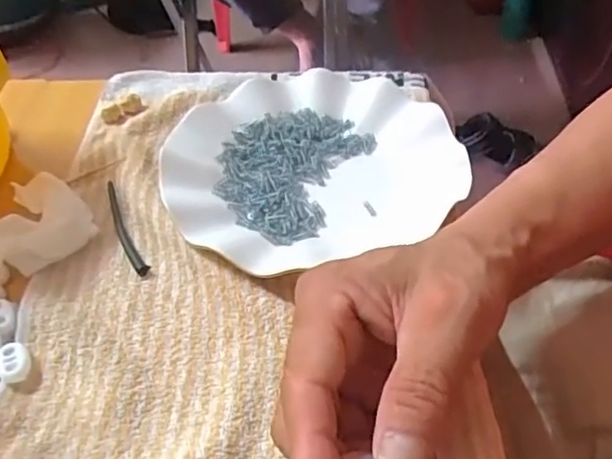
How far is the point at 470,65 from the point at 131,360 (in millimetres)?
1273

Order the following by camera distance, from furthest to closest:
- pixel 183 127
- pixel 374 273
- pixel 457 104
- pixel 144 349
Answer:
pixel 457 104 > pixel 183 127 > pixel 144 349 > pixel 374 273

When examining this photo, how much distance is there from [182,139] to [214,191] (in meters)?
0.045

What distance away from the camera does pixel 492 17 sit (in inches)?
59.06

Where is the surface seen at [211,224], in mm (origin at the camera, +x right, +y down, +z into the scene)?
(-54, -3, 358)

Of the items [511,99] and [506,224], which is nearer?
[506,224]

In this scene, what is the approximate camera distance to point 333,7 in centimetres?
120.8

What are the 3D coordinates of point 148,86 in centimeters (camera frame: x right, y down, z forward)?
(-12.2, -11.2, 49.1)

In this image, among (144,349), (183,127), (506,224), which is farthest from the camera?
(183,127)

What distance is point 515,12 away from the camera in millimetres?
1486

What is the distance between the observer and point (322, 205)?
37.8 cm

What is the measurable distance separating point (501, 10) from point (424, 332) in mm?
1464

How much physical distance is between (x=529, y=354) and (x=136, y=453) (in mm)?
219

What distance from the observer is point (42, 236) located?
0.359 meters

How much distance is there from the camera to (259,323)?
12.73 inches

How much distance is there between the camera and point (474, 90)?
4.520ft

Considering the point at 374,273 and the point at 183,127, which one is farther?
the point at 183,127

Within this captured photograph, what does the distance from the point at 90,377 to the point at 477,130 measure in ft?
3.056

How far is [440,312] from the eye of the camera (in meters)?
0.219

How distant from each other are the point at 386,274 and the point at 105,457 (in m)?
0.154

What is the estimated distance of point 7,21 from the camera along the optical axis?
138.8 centimetres

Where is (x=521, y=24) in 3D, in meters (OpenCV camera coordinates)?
(0.529, -0.503, 1.489)

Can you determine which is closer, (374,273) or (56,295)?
(374,273)
